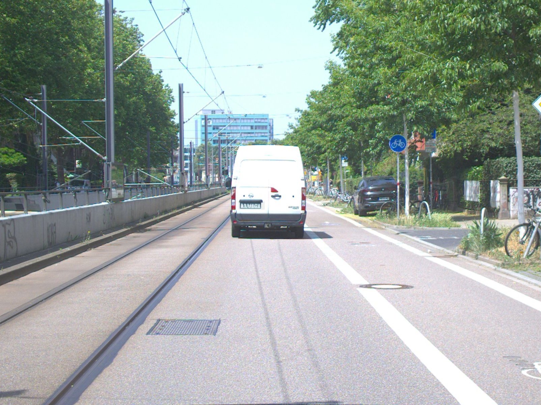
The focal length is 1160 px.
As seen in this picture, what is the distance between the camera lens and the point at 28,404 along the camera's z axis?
7.93m

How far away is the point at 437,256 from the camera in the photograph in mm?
23887

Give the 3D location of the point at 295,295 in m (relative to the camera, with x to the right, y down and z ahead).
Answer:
(0.34, 1.24, 15.58)

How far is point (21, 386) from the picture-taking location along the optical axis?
869 centimetres

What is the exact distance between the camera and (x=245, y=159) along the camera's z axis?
30173mm

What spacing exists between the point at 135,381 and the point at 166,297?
6547 millimetres

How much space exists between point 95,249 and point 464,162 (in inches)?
1103

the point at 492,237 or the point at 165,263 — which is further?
the point at 492,237

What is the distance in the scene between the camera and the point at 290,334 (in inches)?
461

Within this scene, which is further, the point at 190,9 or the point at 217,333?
the point at 190,9

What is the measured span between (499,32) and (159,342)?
41.5ft

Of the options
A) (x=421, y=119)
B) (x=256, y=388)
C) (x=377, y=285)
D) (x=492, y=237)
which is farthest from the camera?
(x=421, y=119)

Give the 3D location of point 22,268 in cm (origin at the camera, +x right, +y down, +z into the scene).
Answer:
(-393, 104, 1838)

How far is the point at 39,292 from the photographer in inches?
631

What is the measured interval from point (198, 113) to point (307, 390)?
58780 millimetres

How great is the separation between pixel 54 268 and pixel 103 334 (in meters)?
8.90

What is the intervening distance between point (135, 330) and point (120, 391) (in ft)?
11.9

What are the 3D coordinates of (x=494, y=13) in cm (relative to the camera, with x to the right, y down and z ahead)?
(415, -348, 2138)

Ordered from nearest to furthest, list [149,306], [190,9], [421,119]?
[149,306] < [190,9] < [421,119]

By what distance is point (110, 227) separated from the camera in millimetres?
31799

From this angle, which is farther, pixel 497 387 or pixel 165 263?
pixel 165 263

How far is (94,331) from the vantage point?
1174cm

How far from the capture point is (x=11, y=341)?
10990 millimetres
